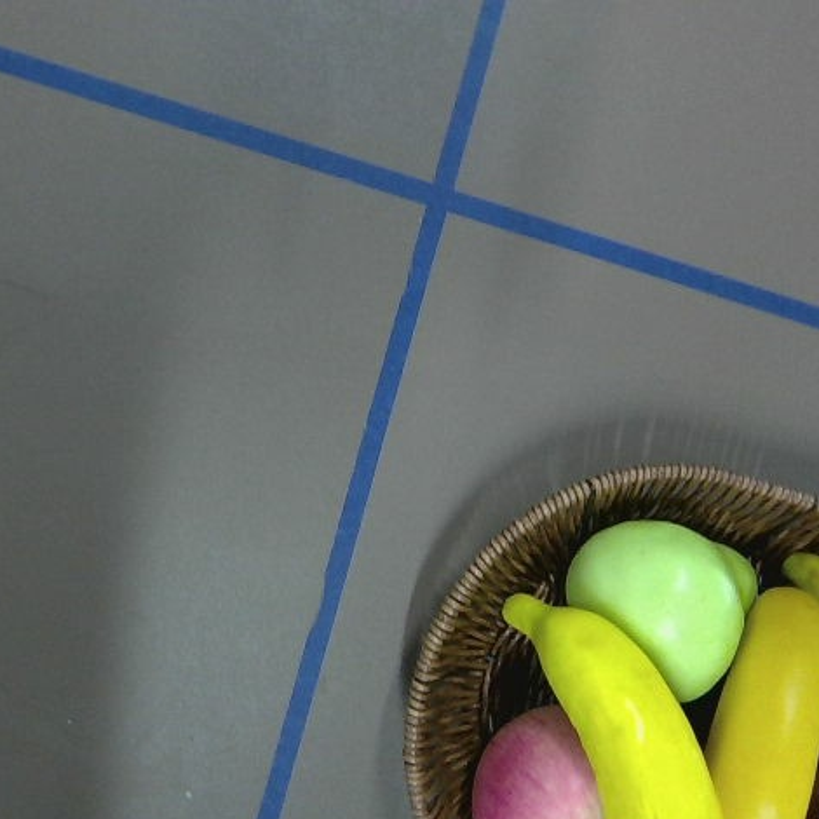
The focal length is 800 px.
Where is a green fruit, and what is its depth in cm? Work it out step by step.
Position in the image: (650, 575)
Edge pixels: (630, 636), (713, 542)
Apparent span = sqrt((713 - 630)^2 + (636 - 542)^2) = 125 px
Actual span ≈ 5.2 cm
Depth = focal length * actual span / apparent span = 800 * 5.2 / 125 = 33.3 cm
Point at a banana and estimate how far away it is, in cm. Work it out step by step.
Position in the image: (638, 741)
Edge pixels: (579, 734), (670, 690)
Apparent span = sqrt((670 - 579)^2 + (734 - 690)^2) = 101 px
Actual span ≈ 3.8 cm
Depth = focal length * actual span / apparent span = 800 * 3.8 / 101 = 30.1 cm
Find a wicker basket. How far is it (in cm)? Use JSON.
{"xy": [476, 678], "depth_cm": 36.4}
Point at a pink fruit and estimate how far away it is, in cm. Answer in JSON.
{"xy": [534, 779], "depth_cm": 31.9}
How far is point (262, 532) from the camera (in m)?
0.366
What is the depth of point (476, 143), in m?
0.364
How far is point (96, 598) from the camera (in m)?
0.359
